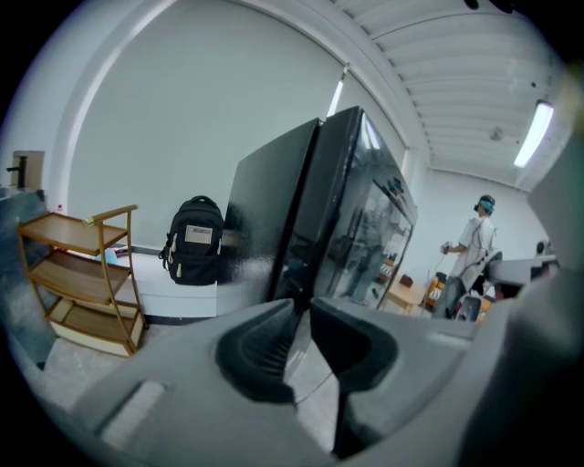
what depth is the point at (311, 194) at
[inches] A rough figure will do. 5 in
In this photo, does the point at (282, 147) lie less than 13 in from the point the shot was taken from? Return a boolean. true
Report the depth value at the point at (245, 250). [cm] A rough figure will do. 21 cm
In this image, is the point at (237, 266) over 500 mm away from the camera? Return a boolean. false
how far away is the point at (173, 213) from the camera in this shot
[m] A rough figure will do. 0.68 m
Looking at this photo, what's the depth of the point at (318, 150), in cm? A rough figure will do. 11 cm
